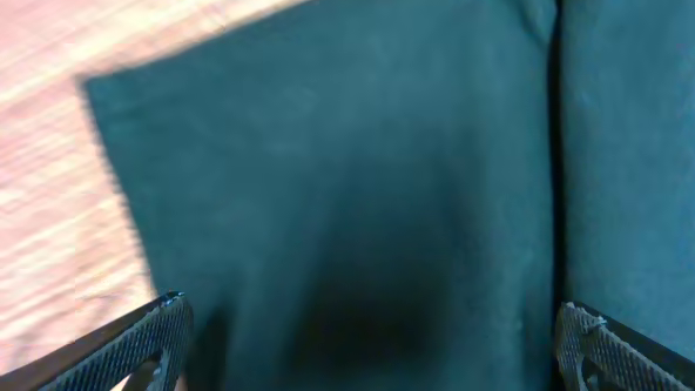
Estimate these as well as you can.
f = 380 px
Question: Is the black fabric seen at (465, 126) less than 4.9 centimetres away from the gripper tips or not?
Answer: No

